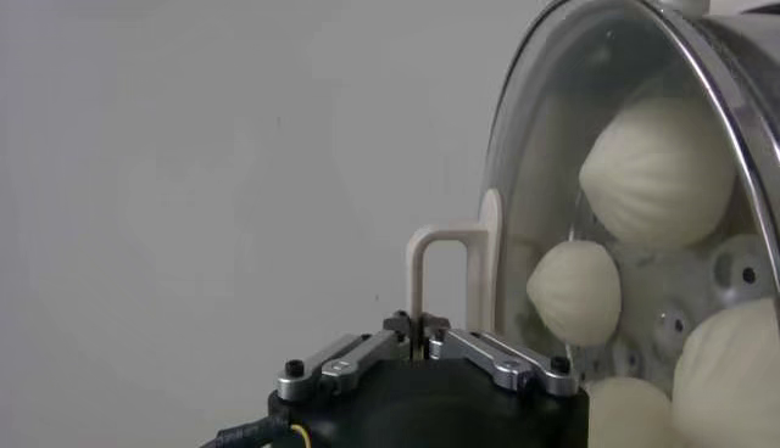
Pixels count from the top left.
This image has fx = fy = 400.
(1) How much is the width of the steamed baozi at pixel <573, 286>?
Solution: 0.062 meters.
